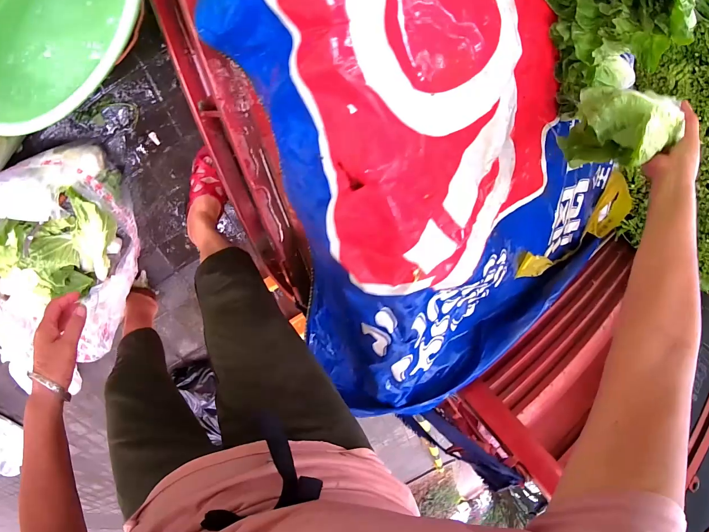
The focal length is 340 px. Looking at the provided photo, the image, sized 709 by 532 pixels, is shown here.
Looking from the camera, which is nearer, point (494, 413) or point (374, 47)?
point (374, 47)

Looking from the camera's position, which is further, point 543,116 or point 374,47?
point 543,116

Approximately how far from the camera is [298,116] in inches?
13.34

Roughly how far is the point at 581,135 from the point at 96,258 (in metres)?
0.946

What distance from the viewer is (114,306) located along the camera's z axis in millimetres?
588

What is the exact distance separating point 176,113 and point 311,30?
57.3cm

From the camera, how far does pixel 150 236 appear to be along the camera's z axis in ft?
2.533

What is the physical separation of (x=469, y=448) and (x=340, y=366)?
0.277m

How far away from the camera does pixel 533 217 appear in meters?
0.536

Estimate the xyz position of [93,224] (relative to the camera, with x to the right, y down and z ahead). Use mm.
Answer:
(-579, -96, 600)

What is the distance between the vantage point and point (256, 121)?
1.573ft

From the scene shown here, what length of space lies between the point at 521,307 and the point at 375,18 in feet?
1.938

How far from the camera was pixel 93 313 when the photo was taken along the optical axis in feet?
2.144

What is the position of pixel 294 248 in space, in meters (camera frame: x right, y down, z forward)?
(-0.116, -0.035, 0.666)

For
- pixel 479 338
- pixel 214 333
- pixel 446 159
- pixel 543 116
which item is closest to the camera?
pixel 446 159

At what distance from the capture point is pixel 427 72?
0.271 metres

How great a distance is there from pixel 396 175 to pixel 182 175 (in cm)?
63.6

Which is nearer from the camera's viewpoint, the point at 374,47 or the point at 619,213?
the point at 374,47

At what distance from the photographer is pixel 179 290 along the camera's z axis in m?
0.889

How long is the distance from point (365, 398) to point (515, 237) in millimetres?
391

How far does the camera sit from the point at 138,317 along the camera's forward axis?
0.729 m

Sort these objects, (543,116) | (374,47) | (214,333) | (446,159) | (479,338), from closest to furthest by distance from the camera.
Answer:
(374,47) → (446,159) → (543,116) → (214,333) → (479,338)

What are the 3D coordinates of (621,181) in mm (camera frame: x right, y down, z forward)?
(619, -196, 595)
